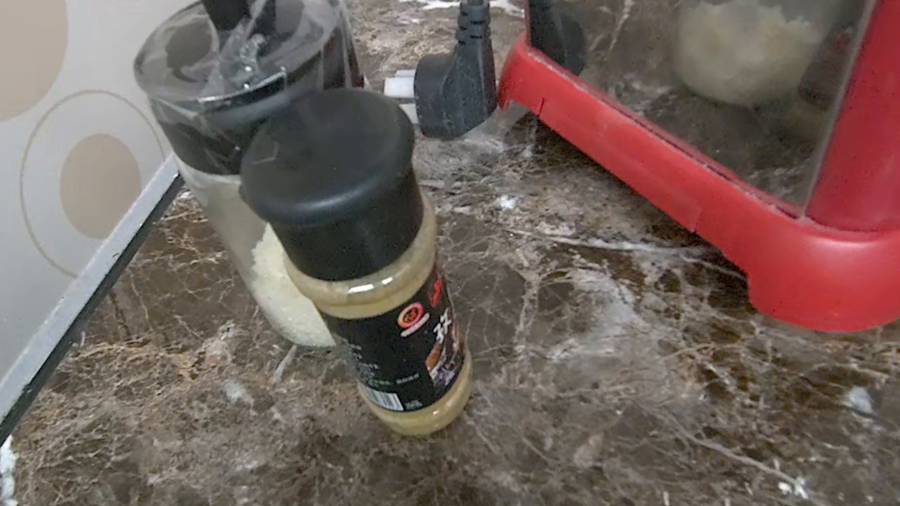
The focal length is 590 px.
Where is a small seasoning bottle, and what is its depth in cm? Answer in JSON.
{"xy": [329, 182], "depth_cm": 12.6}
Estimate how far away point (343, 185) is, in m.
0.12
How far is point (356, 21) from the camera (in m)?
0.39
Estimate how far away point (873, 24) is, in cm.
13.0
